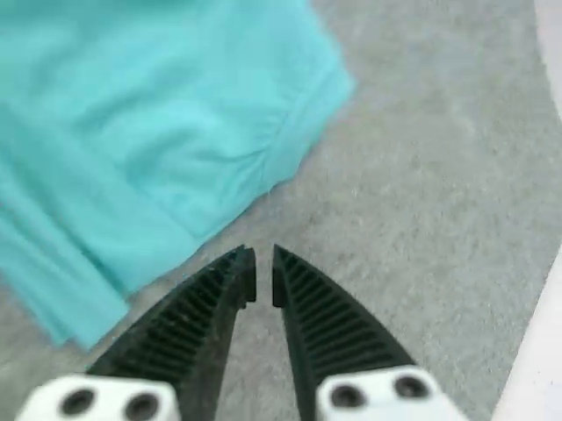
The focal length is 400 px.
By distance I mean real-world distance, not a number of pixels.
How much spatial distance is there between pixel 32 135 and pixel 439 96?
30.0 cm

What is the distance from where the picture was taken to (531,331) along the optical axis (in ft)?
1.514

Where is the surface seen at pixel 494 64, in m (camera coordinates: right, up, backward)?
(0.212, 0.136, -0.388)

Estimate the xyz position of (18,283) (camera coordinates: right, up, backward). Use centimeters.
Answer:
(-10.7, -3.3, -16.6)

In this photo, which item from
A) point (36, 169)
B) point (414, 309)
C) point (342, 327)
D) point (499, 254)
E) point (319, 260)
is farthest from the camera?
point (499, 254)

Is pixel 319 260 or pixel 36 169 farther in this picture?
pixel 319 260

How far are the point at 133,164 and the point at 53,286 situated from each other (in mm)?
64

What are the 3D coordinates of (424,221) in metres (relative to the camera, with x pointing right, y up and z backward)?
(0.125, -0.014, -0.336)

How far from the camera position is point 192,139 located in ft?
0.678

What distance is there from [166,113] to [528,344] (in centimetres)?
47.4

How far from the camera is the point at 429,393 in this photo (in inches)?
2.90

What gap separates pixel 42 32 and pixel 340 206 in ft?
0.632

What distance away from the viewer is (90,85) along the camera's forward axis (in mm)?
176

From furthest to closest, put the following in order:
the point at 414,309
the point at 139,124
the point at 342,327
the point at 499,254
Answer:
the point at 499,254 → the point at 414,309 → the point at 139,124 → the point at 342,327

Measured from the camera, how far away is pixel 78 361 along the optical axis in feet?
0.596

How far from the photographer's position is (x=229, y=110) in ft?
0.716

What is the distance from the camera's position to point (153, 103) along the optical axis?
19.3cm

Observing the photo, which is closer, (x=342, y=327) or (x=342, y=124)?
(x=342, y=327)

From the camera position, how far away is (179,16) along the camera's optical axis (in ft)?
0.648

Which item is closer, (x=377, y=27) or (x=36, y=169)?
(x=36, y=169)

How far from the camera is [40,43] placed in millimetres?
163

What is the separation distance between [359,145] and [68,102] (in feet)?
0.606

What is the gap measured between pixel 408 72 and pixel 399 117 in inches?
1.41
